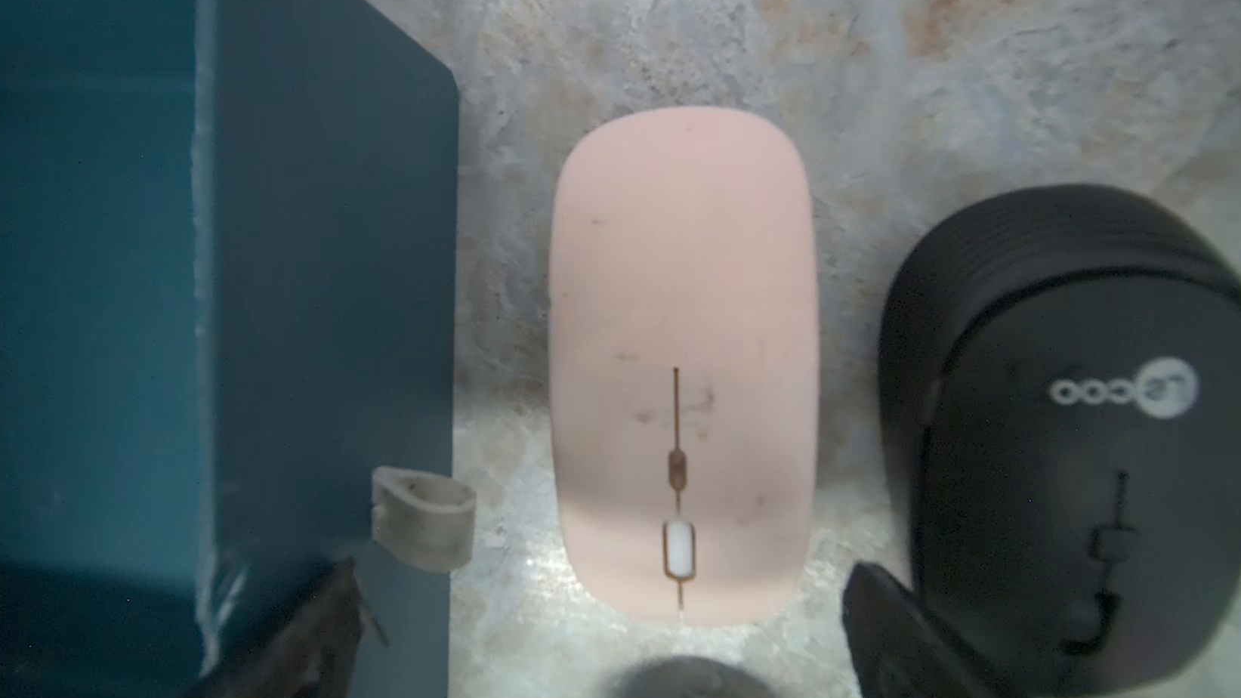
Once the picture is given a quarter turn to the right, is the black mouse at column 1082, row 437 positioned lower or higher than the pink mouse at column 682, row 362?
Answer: lower
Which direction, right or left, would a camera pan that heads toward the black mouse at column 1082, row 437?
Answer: right
